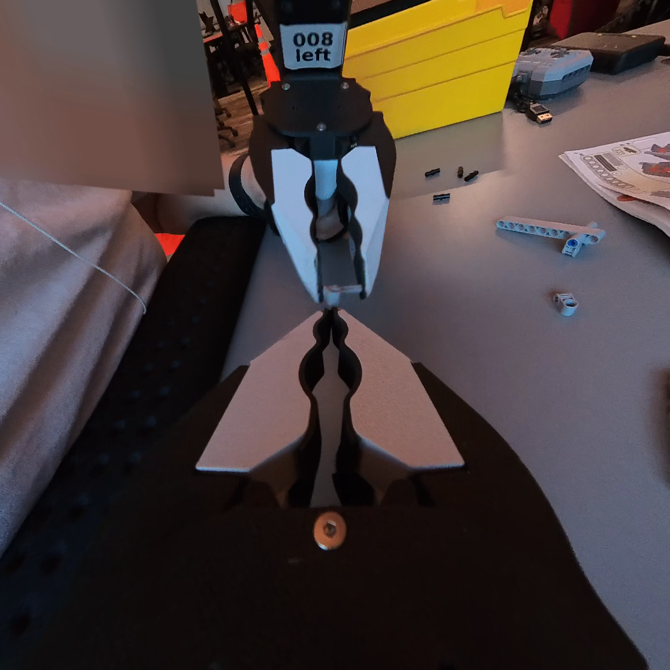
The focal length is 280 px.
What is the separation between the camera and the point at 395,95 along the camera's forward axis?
0.357 m

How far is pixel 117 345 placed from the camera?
8.80 inches

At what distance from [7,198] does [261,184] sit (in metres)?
0.155

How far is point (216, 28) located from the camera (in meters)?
4.449

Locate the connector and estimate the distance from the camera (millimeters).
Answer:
(332, 296), 156 millimeters

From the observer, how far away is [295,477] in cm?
7.3

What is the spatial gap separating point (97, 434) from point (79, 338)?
2.65 inches

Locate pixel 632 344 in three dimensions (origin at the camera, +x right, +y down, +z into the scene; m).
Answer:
(0.166, 0.005, 0.157)

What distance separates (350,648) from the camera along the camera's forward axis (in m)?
0.038

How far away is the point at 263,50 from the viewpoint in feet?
11.946

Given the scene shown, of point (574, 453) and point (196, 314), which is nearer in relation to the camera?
point (574, 453)

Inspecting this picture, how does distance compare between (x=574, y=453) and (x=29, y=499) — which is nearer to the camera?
(x=574, y=453)

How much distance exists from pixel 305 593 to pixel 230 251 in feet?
0.957

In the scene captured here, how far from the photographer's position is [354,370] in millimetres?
99

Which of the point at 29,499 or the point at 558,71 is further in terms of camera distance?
the point at 558,71

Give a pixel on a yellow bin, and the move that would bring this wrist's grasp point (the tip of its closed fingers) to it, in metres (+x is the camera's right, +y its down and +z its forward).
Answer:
[435, 72], offset (0.122, -0.302, 0.185)

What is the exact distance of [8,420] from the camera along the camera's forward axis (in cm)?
15.6

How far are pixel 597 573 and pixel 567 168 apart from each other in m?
0.321

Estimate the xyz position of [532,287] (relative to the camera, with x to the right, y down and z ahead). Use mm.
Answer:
(138, -33, 196)

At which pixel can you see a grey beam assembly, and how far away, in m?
(547, 232), 0.214 m
